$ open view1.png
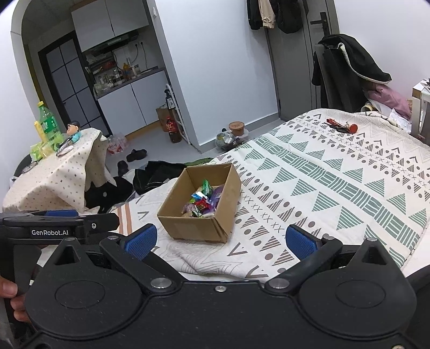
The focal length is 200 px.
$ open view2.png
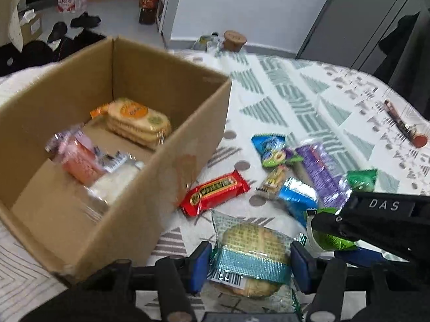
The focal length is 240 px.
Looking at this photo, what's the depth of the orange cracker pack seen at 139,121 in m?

Approx. 0.228 m

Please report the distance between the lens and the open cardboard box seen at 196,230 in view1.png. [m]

Approx. 0.436 m

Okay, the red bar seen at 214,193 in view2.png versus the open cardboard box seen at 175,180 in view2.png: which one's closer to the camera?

The open cardboard box

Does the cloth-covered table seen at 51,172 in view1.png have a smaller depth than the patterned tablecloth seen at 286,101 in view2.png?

Nope

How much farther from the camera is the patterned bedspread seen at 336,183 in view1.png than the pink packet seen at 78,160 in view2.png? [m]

0.329 m

